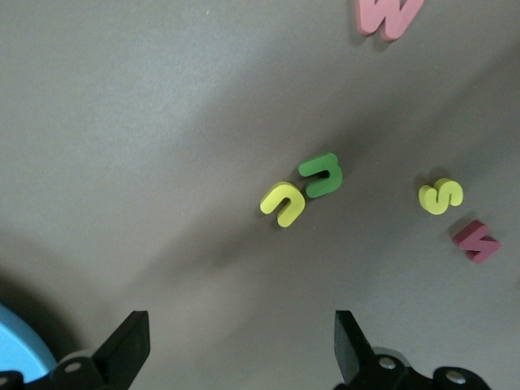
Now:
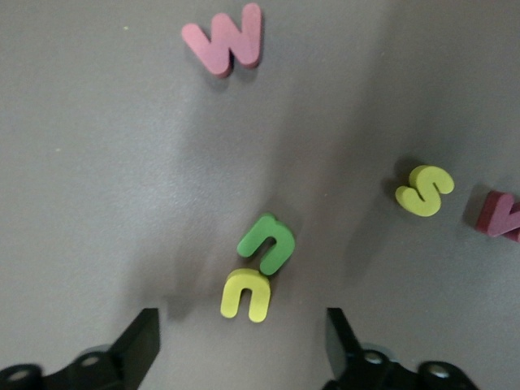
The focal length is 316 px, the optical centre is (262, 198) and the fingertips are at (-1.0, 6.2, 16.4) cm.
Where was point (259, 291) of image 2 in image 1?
[295, 205]
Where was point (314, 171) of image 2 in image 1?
[380, 142]
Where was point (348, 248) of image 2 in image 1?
[368, 207]
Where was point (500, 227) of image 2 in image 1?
[468, 245]
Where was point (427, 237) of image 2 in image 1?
[421, 228]
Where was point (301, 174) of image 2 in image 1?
[371, 139]
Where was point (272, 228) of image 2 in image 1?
[332, 165]
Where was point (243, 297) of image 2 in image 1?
[281, 204]
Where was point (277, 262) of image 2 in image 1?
[320, 191]
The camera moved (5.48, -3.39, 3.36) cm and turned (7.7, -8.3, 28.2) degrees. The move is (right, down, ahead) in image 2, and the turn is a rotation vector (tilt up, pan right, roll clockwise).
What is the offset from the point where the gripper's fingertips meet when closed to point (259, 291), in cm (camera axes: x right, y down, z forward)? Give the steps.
In image 1: (295, 205)
Lens distortion: small
Corrected for the turn = (295, 205) rotated by (-7.7, 8.3, -28.2) degrees = (351, 218)
Disparity in x = 351 - 259 = 92 px
Pixels from centre = 351 - 262 = 89 px
Depth = (focal length * move right - pixels from centre * move ahead) / disparity = (316 * 5.48 - 89 * 3.36) / 92 = (1731.68 - 299.04) / 92 = 1432.64 / 92 = 15.6 cm
Right of the camera = (x - centre x) * depth / focal length = (259 - 262) * 15.6 / 316 = -0.1 cm
Down from the camera = (y - centre y) * depth / focal length = (291 - 198) * 15.6 / 316 = 4.6 cm
From the fingertips = (right, down, depth) - fingertips = (-0.1, 4.6, 15.6) - (-1.0, 6.2, 16.4) = (0.9, -1.6, -0.8) cm
Between the fingers? maybe
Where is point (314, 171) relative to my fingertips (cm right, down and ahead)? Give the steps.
In image 1: (380, 142)
Lens distortion: small
Corrected for the turn = (380, 142) rotated by (-7.7, 8.3, -28.2) degrees = (397, 120)
Disparity in x = 397 - 314 = 83 px
Pixels from centre = 397 - 262 = 135 px
Depth = (focal length * move right - pixels from centre * move ahead) / disparity = (316 * 5.48 - 135 * 3.36) / 83 = (1731.68 - 453.6) / 83 = 1278.08 / 83 = 15.4 cm
Right of the camera = (x - centre x) * depth / focal length = (314 - 262) * 15.4 / 316 = 2.5 cm
Down from the camera = (y - centre y) * depth / focal length = (171 - 198) * 15.4 / 316 = -1.3 cm
From the fingertips = (right, down, depth) - fingertips = (2.5, -1.3, 15.4) - (-1.0, 6.2, 16.4) = (3.5, -7.5, -1.0) cm
Between the fingers? no
